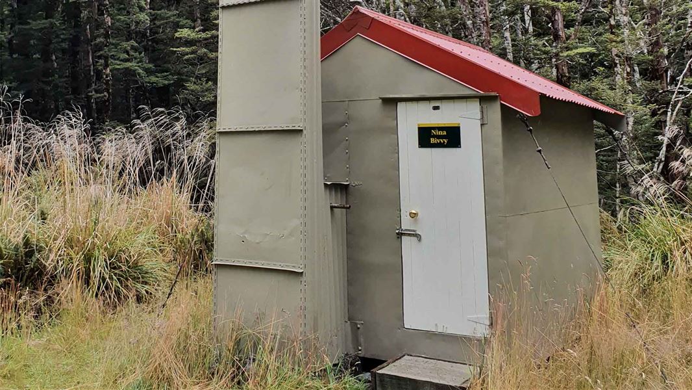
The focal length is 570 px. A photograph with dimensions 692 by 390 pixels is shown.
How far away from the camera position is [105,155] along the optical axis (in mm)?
6719

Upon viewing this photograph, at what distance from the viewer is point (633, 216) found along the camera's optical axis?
7797mm

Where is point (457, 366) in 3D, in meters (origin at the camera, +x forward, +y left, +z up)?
(3.94, -0.78, -1.19)

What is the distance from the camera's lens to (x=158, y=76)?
19.1m

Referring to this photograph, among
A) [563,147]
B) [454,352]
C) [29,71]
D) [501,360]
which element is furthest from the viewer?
[29,71]

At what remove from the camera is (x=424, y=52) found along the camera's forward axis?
4051 mm

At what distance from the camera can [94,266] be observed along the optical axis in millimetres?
5375

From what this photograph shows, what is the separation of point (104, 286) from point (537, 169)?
13.2 feet

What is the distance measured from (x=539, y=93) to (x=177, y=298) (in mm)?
3585

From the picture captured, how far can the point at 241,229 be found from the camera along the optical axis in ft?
13.9

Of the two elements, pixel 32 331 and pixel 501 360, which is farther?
pixel 32 331

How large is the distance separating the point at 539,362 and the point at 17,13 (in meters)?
24.0

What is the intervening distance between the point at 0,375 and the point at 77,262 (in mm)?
1365

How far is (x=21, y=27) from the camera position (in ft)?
67.9

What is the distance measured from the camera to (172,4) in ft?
74.5

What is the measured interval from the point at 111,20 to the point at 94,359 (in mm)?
17752

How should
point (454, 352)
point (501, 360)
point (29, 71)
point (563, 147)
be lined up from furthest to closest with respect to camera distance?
1. point (29, 71)
2. point (563, 147)
3. point (454, 352)
4. point (501, 360)

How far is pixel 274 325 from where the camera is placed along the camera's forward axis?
402cm

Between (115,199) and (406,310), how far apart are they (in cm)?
378

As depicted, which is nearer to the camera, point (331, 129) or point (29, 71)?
point (331, 129)

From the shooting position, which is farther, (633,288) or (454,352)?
(633,288)

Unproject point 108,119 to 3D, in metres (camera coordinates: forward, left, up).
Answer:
(17.22, 7.21, 2.29)

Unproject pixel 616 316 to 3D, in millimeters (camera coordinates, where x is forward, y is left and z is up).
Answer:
(4160, -1979, -886)
